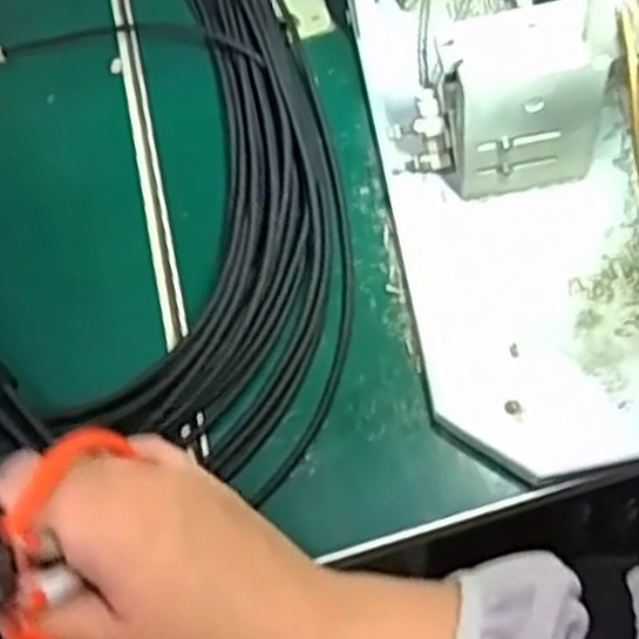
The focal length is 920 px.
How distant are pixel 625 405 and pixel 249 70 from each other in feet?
0.828

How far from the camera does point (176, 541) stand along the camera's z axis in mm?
295

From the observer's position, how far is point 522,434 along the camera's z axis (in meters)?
0.373

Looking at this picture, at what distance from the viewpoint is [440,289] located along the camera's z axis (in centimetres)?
41.0

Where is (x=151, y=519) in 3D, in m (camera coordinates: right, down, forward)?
(-0.049, 0.060, 0.295)

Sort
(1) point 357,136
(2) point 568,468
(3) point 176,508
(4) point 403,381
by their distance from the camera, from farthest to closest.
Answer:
(1) point 357,136 > (4) point 403,381 > (2) point 568,468 > (3) point 176,508

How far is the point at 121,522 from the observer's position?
0.970 ft

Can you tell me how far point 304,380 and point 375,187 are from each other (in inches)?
4.10

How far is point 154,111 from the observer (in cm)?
49.1

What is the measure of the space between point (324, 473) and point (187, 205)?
151 millimetres

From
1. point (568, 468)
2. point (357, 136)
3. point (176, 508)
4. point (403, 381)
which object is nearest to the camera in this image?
point (176, 508)

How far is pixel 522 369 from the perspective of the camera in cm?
38.6

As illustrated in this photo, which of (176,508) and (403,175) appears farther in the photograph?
(403,175)

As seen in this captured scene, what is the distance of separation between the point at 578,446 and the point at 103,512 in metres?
0.183

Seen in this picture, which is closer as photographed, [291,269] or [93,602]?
[93,602]

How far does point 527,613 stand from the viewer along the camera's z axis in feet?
0.926

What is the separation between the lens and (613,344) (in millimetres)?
383

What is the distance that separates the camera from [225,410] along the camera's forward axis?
0.412 meters

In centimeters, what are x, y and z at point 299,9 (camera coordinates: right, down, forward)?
(-1.0, -17.2, 50.5)

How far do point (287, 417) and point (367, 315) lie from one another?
0.191 ft

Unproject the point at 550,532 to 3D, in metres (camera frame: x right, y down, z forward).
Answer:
(0.145, 0.132, 0.572)

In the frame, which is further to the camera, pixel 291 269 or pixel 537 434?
pixel 291 269

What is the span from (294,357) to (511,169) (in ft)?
0.420
